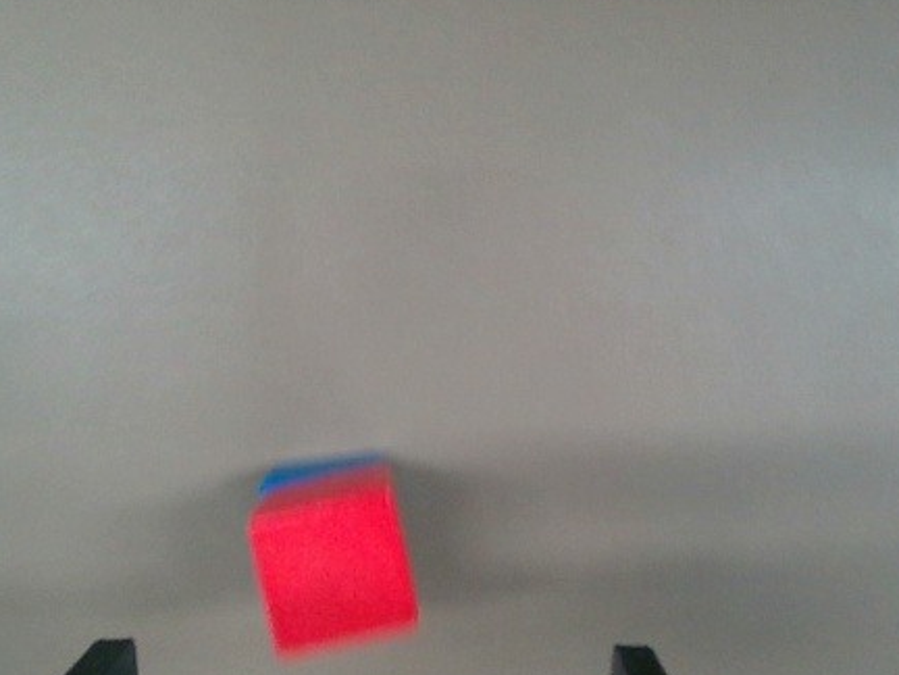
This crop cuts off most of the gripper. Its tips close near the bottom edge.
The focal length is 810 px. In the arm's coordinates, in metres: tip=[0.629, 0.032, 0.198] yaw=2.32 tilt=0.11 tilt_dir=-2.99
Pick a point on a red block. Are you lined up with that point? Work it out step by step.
Red block: at (334, 561)
Where the gripper would land: (380, 546)
Error right in the picture ≈ -0.015 m
Error up in the picture ≈ -0.005 m
Picture right, in the arm's axes = (cos(yaw), sin(yaw)) = (cos(2.32), sin(2.32)) = (-0.681, 0.732)
Picture up, in the arm's axes = (-sin(yaw), cos(yaw)) = (-0.732, -0.681)
Move = error right × picture right + error up × picture up = -0.015 × (-0.681, 0.732) + (-0.005) × (-0.732, -0.681) = (0.014, -0.008) m
Target = tip + move = (0.629, 0.032) + (0.014, -0.008) = (0.643, 0.024) m
Distance to move = √(0.014² + (-0.008)²) = 0.016 m
Lined up (within 0.02 m)? 0.016 < 0.02, so yes
